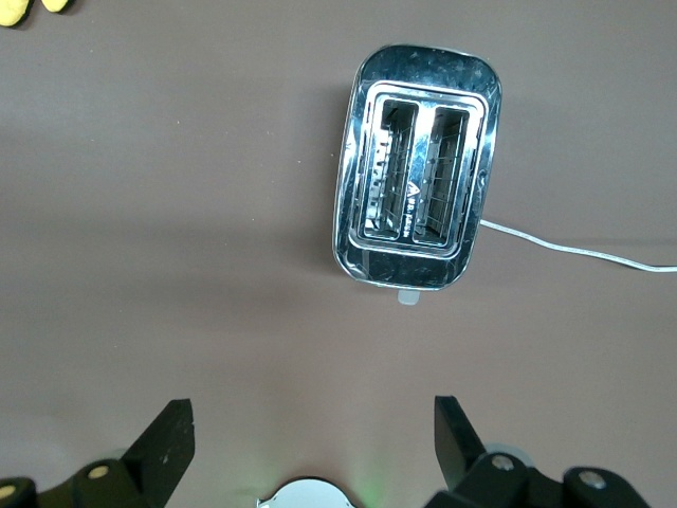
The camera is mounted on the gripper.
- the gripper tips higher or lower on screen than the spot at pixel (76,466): Higher.
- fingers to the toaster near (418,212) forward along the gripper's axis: 0.28 meters.
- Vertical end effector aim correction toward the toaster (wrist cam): Up.
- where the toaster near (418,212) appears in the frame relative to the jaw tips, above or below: Above.
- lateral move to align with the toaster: 0.10 meters right.
